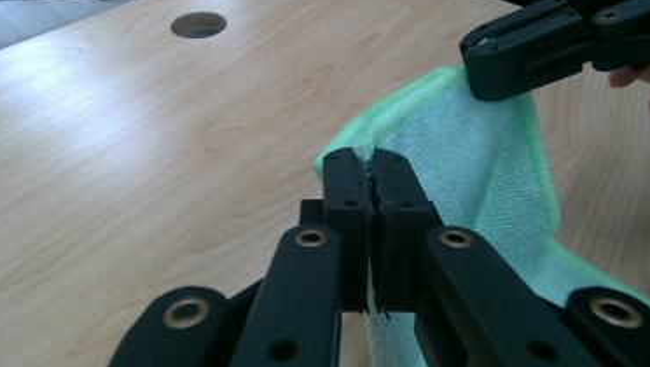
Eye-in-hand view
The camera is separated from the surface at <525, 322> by 54 millimetres.
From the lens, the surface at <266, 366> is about 50 millimetres away.
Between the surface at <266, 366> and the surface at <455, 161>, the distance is 114 millimetres.
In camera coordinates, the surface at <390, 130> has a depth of 116 millimetres.
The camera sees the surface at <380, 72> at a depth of 309 millimetres.
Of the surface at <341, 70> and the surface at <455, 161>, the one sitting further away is the surface at <341, 70>.
